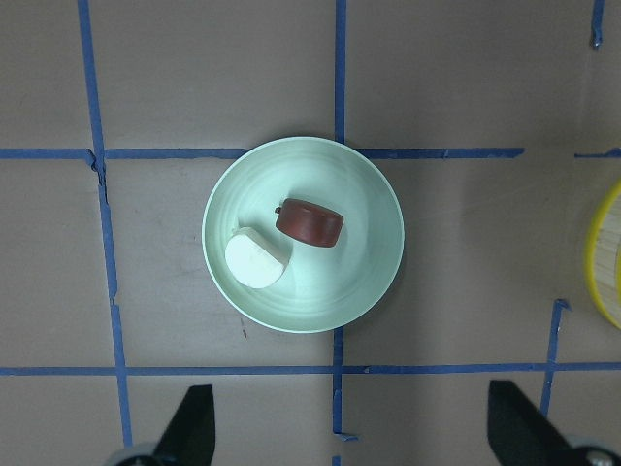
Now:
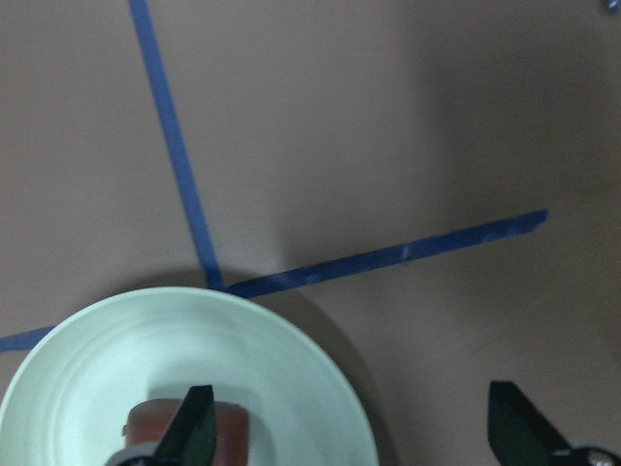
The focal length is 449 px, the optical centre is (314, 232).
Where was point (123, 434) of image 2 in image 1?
[276, 212]
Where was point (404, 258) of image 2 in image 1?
[444, 156]
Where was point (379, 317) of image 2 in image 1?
[421, 184]
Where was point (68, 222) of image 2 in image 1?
[266, 90]
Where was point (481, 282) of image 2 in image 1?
[479, 178]
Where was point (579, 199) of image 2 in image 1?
[543, 147]
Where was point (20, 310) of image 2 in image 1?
[226, 134]
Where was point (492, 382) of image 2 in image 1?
on the gripper
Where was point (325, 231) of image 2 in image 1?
[406, 131]
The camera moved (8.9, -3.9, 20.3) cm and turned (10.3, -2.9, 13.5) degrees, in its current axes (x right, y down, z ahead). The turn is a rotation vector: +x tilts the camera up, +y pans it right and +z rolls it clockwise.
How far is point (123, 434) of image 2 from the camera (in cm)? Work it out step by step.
Match in image 1: (276, 212)
Lens distortion: small
Corrected for the turn = (276, 212) rotated by (-10.3, 2.9, -13.5) degrees = (304, 299)
Shift in x = 304 - 123 = 181 px
Pixels from centre = 304 - 314 = -10 px
Depth = (focal length * move right - pixels from centre * move ahead) / shift = (449 * 8.9 - (-10) * 20.3) / 181 = (3996.1 - (-203)) / 181 = 4199.1 / 181 = 23.2 cm
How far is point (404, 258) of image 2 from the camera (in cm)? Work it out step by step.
Match in image 1: (444, 156)
Lens distortion: small
Corrected for the turn = (444, 156) rotated by (-10.3, 2.9, -13.5) degrees = (454, 206)
Shift in y = 206 - 258 = -52 px
Pixels from centre = 206 - 232 = -26 px
Depth = (focal length * move down - pixels from centre * move ahead) / shift = (449 * (-3.9) - (-26) * 20.3) / (-52) = (-1751.1 - (-527.8)) / (-52) = -1223.3 / (-52) = 23.5 cm
